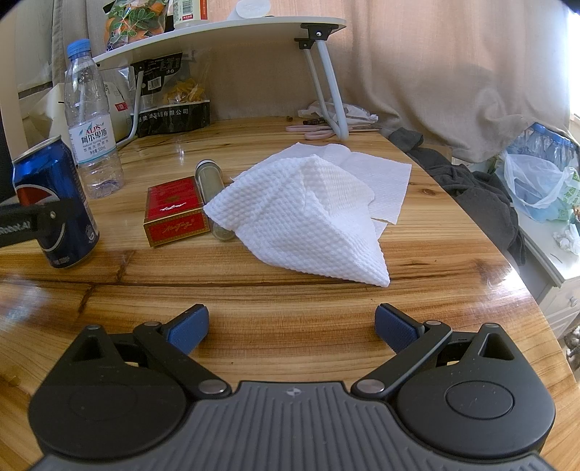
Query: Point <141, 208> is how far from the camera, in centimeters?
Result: 25.6 centimeters
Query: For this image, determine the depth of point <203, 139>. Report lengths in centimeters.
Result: 46.3 centimeters
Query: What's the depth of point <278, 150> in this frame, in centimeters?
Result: 38.3 centimeters
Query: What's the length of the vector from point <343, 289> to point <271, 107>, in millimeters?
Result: 556 millimeters
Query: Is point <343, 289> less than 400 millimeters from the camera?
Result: yes
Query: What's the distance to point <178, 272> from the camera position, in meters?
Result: 0.180 meters
